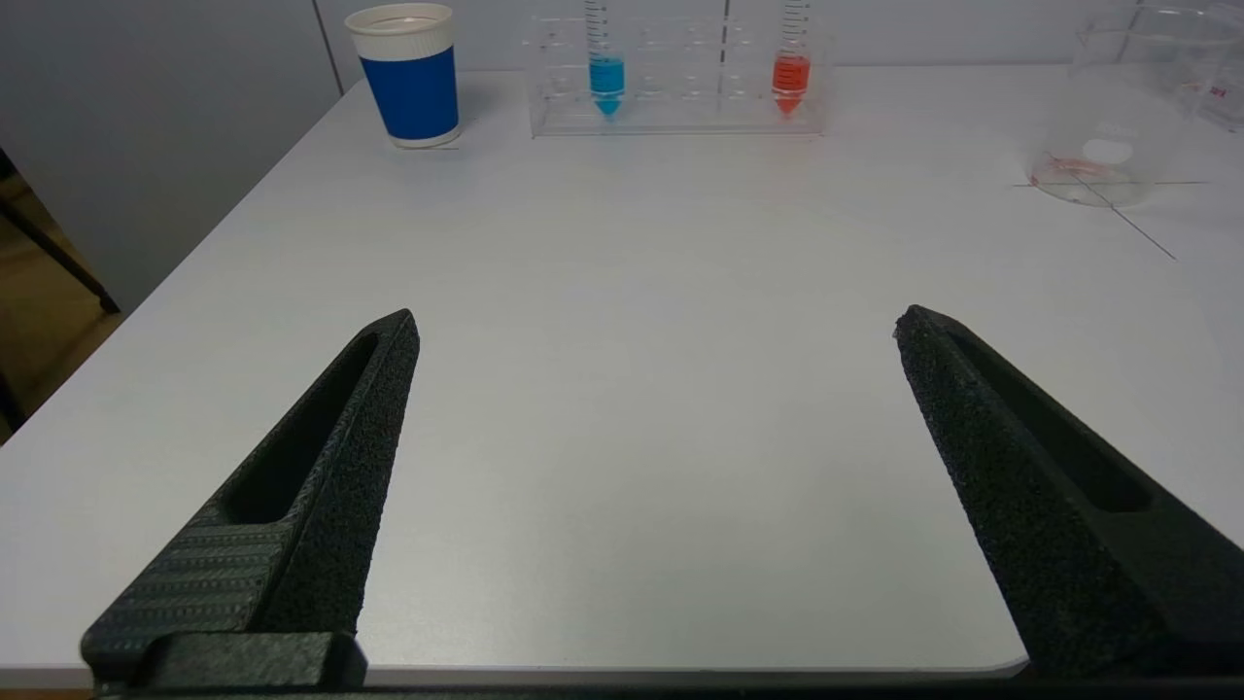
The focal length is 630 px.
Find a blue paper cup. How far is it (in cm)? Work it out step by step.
Location: (403, 32)
Edge pixels: (369, 78), (454, 72)
Size in the image = √((454 - 369)² + (78 - 72)²) = 85 px
Actual size ≈ 6.4 cm
Depth = focal length · actual size / size in the image = 630 · 6.4 / 85 = 47.4 cm
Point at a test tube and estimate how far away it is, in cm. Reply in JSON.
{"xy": [606, 66], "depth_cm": 49.6}
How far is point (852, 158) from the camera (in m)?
0.478
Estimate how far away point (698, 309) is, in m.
0.342
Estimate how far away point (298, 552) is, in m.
0.072
